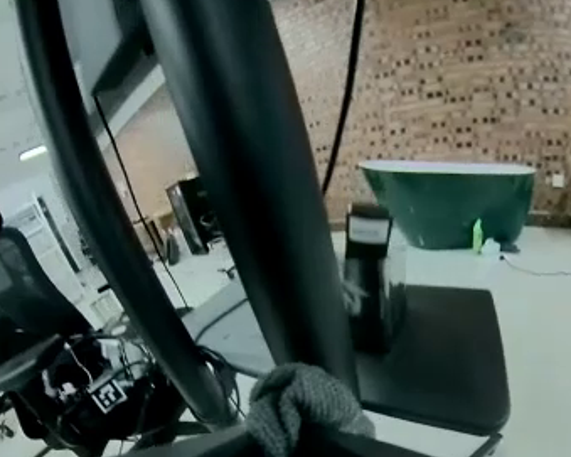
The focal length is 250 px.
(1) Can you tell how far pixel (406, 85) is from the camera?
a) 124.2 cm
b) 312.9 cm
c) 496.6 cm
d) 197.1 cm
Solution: d)
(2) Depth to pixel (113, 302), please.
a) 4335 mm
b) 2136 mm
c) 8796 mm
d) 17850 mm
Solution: b)
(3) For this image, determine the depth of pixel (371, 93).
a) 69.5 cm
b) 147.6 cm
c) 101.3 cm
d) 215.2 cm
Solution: d)
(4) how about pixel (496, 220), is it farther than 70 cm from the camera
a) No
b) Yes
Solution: b)
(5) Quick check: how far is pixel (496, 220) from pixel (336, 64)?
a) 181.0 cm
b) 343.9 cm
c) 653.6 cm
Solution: a)
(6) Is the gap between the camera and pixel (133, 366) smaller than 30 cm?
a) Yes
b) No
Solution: b)
